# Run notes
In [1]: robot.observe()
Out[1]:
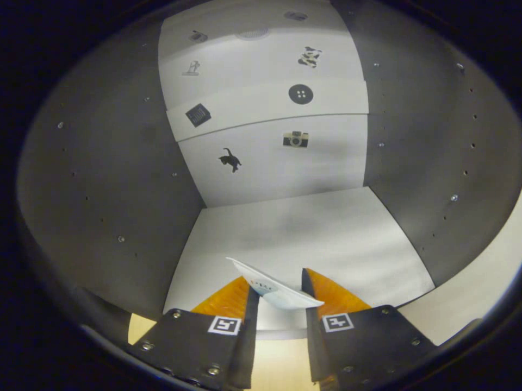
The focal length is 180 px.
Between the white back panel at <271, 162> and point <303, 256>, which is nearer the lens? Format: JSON {"estimate": "point <303, 256>"}
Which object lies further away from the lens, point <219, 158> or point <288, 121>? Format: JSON {"estimate": "point <219, 158>"}
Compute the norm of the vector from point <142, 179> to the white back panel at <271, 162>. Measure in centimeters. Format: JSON {"estimate_cm": 21.4}
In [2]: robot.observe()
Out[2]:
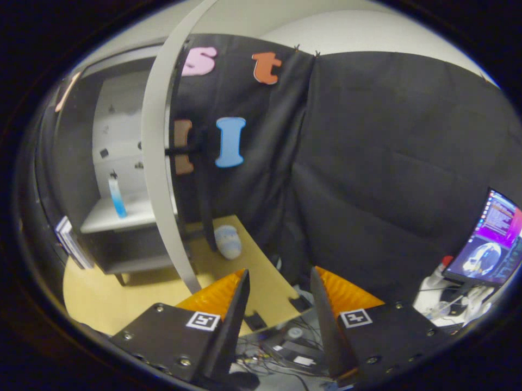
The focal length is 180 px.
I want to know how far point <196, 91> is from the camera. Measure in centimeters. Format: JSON {"estimate_cm": 70.9}
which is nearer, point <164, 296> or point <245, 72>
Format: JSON {"estimate": "point <164, 296>"}
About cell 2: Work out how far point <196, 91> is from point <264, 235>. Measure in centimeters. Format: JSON {"estimate_cm": 117.1}
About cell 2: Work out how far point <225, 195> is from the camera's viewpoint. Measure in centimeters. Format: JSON {"estimate_cm": 106.2}
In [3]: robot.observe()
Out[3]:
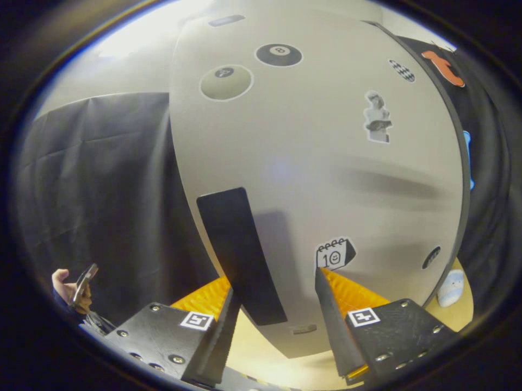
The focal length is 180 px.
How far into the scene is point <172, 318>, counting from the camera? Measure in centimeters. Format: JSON {"estimate_cm": 6.0}
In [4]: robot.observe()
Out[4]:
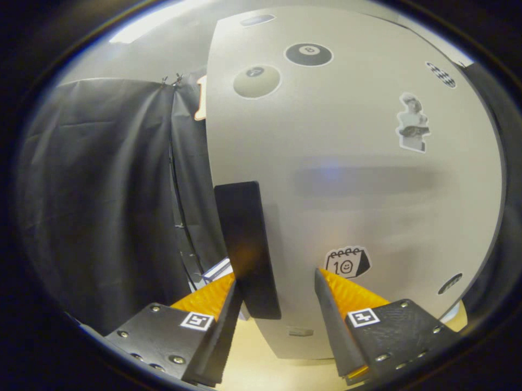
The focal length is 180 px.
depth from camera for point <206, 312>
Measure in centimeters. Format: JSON {"estimate_cm": 7.5}
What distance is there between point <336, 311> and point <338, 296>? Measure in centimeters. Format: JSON {"estimate_cm": 1.7}
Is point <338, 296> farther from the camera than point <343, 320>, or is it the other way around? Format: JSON {"estimate": "point <338, 296>"}
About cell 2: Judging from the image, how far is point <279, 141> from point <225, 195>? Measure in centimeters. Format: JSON {"estimate_cm": 49.5}
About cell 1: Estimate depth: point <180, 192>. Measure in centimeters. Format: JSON {"estimate_cm": 29.2}
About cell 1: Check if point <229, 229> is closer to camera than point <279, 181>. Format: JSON {"estimate": true}
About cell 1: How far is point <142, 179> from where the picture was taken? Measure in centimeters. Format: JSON {"estimate_cm": 20.1}
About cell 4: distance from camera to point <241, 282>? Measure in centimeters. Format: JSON {"estimate_cm": 11.6}
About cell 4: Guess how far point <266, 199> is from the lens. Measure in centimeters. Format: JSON {"estimate_cm": 12.2}
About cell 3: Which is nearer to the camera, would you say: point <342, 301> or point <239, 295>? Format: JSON {"estimate": "point <342, 301>"}
